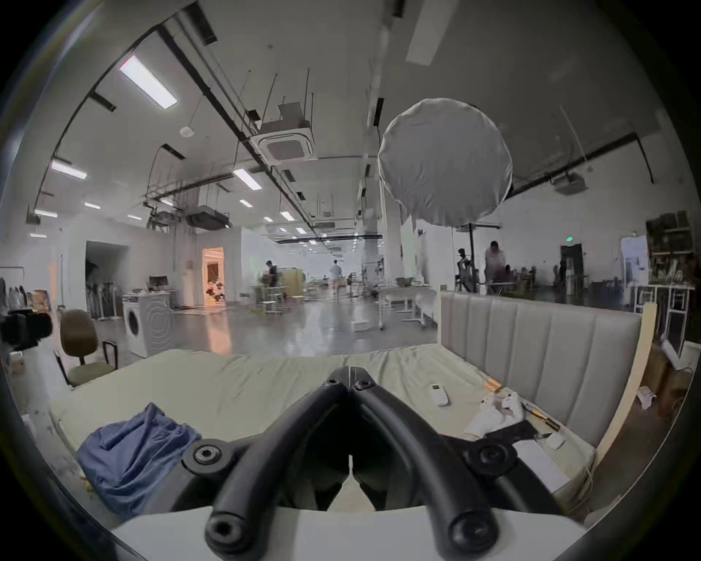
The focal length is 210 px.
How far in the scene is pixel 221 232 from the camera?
6657 mm

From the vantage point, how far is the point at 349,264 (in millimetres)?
7111

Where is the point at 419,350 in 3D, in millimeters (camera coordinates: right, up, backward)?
(339, -348, -954)

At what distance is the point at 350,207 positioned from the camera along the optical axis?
696.4 cm

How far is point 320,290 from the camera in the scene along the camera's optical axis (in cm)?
697.1

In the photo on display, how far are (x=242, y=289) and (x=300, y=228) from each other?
9.792ft

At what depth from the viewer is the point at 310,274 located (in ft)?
23.334

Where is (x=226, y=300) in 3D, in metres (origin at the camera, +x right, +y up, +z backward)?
(-4.562, -0.714, -6.696)

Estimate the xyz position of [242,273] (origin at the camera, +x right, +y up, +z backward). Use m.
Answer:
(-3.842, 0.254, -6.725)

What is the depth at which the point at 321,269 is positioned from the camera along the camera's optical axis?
7.110 meters

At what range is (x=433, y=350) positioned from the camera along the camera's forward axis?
0.918 m

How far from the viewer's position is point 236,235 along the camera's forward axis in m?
6.669

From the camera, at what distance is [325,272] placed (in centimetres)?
711.7
